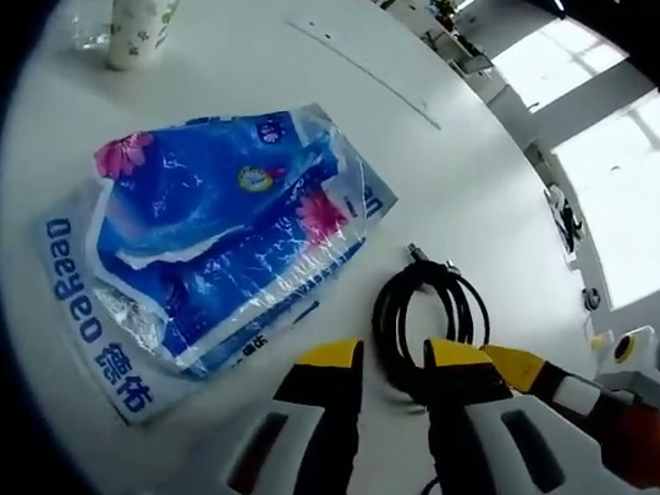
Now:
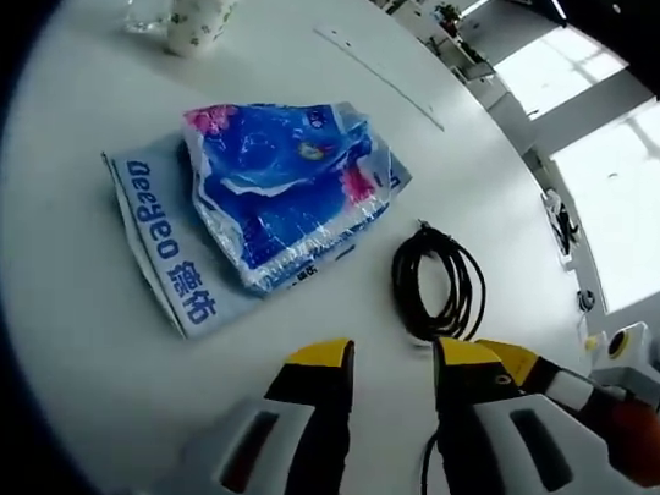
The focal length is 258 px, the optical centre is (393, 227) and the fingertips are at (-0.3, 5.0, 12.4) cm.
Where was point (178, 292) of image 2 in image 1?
[109, 379]
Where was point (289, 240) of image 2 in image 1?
[226, 309]
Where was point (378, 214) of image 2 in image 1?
[350, 254]
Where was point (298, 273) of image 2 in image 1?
[243, 347]
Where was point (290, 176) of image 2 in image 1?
[218, 226]
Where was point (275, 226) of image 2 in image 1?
[206, 293]
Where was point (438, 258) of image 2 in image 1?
[433, 291]
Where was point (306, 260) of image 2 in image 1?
[251, 331]
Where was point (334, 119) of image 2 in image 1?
[294, 128]
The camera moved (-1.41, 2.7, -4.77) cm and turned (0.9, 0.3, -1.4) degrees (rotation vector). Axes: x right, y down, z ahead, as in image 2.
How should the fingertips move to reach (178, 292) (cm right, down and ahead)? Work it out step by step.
In image 1: (109, 379)
Lens distortion: too large to triangulate
Depth ≈ 8.1 cm
Right of the camera ≈ -9.5 cm
Down from the camera ≈ 2.9 cm
Offset = (right, down, depth) - fingertips = (-9.5, 2.9, 8.1) - (-0.3, 5.0, 12.4) = (-9.2, -2.1, -4.3) cm
Between the fingers? no
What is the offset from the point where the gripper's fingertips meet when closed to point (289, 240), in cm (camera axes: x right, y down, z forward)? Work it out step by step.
In image 1: (226, 309)
Lens distortion: too large to triangulate
Depth ≈ 13.6 cm
Right of the camera ≈ -5.9 cm
Down from the camera ≈ 0.7 cm
Offset = (right, down, depth) - fingertips = (-5.9, 0.7, 13.6) - (-0.3, 5.0, 12.4) = (-5.6, -4.3, 1.2) cm
Between the fingers? no
